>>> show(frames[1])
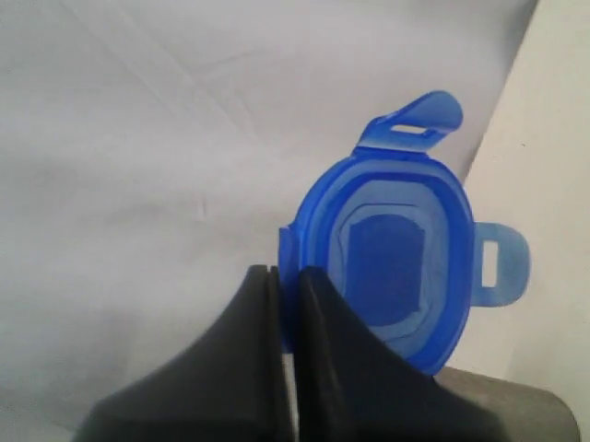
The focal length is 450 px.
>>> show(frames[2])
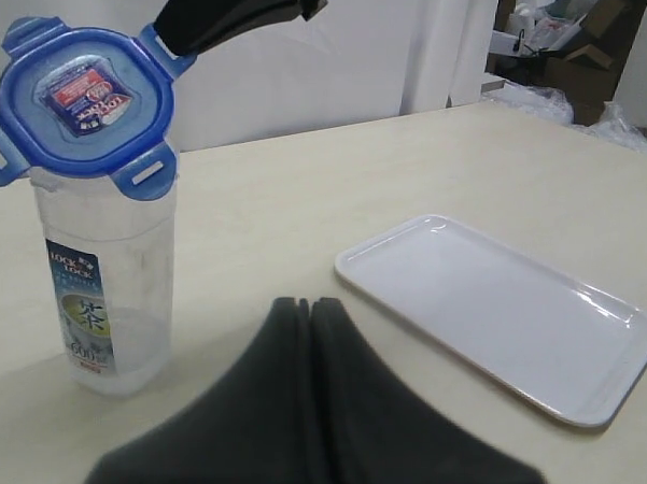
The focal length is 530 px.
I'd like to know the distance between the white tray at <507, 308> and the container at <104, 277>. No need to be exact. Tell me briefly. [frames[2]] Around 34 cm.
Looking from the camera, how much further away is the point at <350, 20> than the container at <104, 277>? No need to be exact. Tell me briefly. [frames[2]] by 50 cm
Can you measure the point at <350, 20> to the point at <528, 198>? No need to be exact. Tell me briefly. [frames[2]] The distance is about 38 cm.
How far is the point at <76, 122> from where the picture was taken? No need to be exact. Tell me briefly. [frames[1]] 40 cm.
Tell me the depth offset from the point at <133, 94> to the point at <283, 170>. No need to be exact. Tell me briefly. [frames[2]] 46 cm, approximately.
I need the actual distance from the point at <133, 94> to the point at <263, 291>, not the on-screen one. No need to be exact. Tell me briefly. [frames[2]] About 25 cm apart.
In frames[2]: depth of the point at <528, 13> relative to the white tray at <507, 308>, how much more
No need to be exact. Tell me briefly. The point at <528, 13> is 218 cm farther back.
